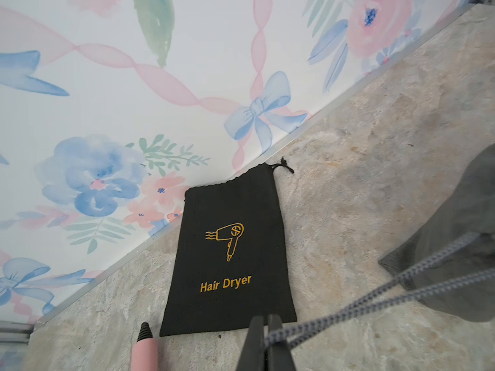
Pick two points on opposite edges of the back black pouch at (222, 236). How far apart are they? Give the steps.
Physical span ≈ 23.6 cm
Endpoints: (220, 184), (228, 330)
Span in the image = sqrt((228 - 220)^2 + (330 - 184)^2) = 146 px
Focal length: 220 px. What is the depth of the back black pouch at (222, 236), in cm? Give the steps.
Depth = focal length * physical span / span in the image = 220 * 23.6 / 146 = 35.6 cm
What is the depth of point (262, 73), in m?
0.378
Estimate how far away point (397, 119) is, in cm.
36.9
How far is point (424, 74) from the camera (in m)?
0.391
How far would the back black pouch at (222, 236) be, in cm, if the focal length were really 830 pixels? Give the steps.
Depth = focal length * physical span / span in the image = 830 * 23.6 / 146 = 134.2 cm
